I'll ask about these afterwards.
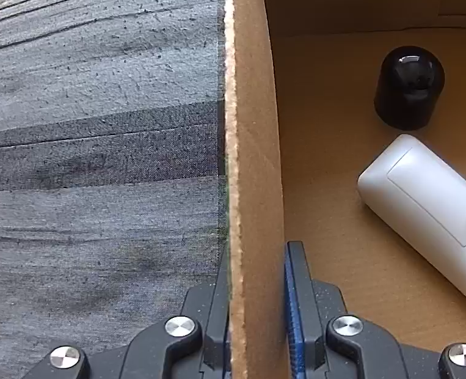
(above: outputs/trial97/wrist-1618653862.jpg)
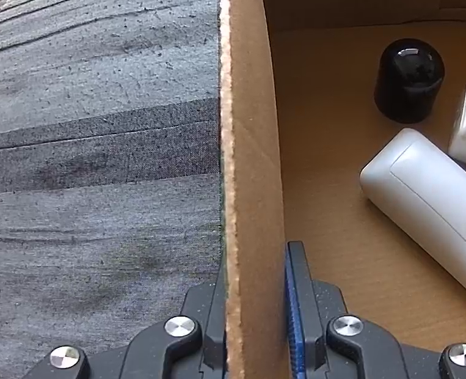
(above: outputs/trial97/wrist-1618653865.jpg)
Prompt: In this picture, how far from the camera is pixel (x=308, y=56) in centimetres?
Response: 23.2

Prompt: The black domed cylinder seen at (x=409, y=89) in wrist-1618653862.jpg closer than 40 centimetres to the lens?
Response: yes

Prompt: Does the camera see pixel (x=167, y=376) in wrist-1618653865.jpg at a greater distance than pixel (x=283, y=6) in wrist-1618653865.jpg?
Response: no

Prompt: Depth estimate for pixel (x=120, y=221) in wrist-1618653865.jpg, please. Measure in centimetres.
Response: 20.9

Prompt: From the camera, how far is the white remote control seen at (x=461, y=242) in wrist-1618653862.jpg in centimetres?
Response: 15.4

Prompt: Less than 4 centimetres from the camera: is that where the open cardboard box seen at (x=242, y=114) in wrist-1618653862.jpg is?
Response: no

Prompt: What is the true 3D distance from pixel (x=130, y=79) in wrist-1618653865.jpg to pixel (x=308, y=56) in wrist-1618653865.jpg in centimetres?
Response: 12.5

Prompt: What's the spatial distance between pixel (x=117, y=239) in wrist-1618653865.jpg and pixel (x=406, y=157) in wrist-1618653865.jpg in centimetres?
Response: 16.1

